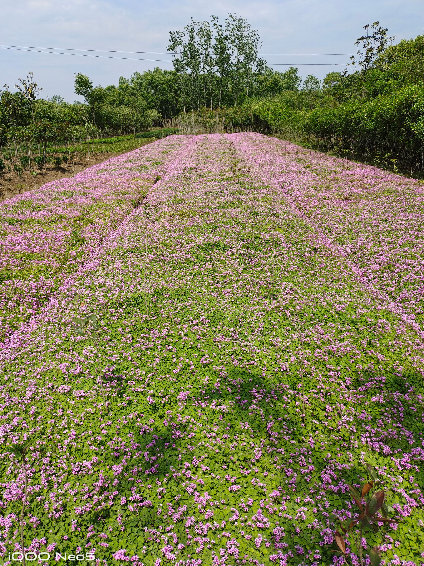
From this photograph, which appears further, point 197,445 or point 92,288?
point 92,288

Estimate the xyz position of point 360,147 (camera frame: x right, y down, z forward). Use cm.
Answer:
(1349, -1229, 2679)

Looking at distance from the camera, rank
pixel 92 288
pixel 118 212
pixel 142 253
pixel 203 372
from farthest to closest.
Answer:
pixel 118 212 → pixel 142 253 → pixel 92 288 → pixel 203 372

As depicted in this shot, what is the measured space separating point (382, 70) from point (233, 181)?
41770 mm

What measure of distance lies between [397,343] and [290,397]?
3125 millimetres

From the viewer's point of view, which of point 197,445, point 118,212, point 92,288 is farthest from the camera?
point 118,212

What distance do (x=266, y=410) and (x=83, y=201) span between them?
1555 centimetres

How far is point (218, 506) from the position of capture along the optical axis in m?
4.13

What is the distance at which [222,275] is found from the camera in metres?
9.99

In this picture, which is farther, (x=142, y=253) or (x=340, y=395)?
(x=142, y=253)

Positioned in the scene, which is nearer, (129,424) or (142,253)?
(129,424)

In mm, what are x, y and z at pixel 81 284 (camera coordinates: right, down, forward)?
(-4232, 60, 9602)

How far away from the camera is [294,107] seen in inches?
2301

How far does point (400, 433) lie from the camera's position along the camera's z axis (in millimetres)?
4989

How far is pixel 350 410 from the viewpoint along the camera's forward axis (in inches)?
213

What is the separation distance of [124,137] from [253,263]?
59.8 meters

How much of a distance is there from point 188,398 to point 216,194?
15062 millimetres

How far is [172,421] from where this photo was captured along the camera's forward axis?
5.26 metres

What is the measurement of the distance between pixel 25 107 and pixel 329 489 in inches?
1688

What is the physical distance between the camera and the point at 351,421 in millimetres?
5264

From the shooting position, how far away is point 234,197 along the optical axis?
58.0ft

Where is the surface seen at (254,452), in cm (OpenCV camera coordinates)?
(69, 274, 479)

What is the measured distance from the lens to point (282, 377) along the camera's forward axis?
615 centimetres
